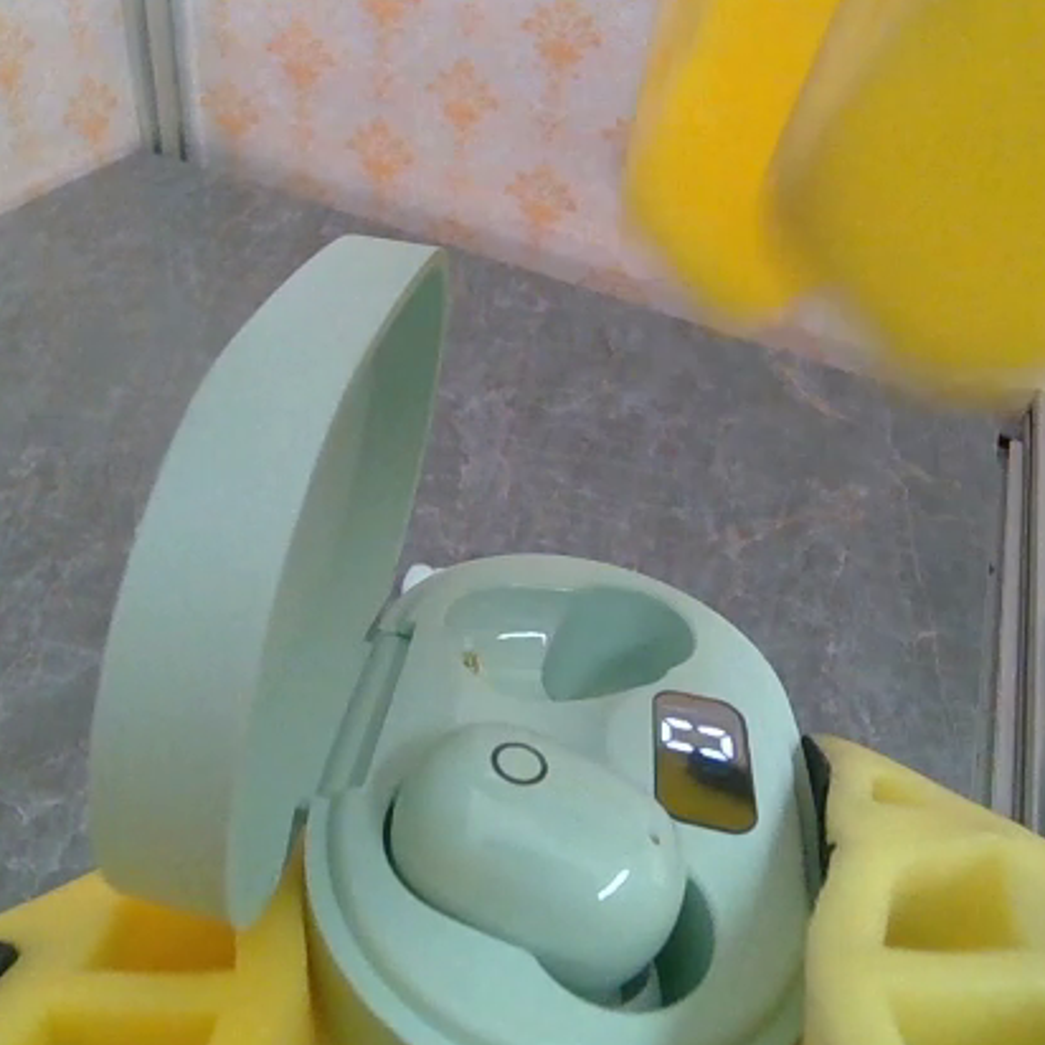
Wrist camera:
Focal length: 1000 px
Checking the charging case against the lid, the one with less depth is the lid.
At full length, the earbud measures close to 0.8 inches.
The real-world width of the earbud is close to 0.6 inches.
